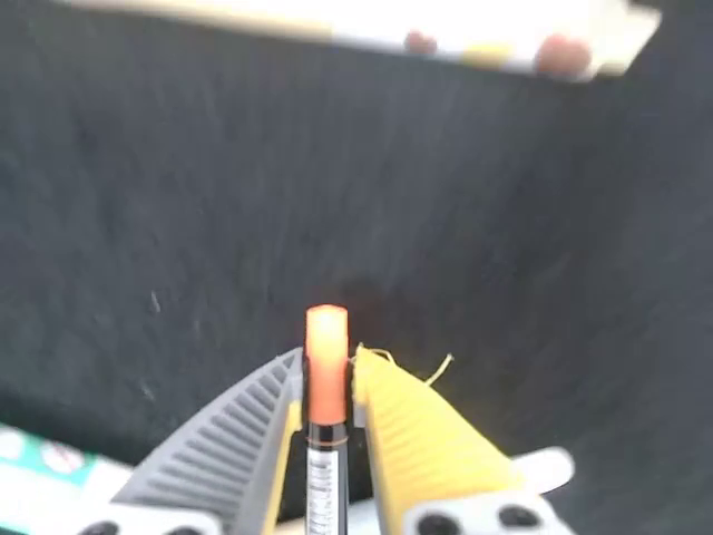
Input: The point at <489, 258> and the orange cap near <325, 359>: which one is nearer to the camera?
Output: The orange cap near <325, 359>.
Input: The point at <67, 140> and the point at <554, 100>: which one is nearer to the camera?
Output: The point at <67, 140>.
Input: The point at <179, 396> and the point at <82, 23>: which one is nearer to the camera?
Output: The point at <82, 23>.
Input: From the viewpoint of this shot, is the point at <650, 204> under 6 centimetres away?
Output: Nope.
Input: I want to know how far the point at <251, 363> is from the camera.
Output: About 13.7 centimetres.
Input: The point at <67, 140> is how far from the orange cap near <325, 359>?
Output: About 7.6 centimetres.
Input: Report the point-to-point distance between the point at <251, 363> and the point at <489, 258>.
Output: About 7.3 centimetres.
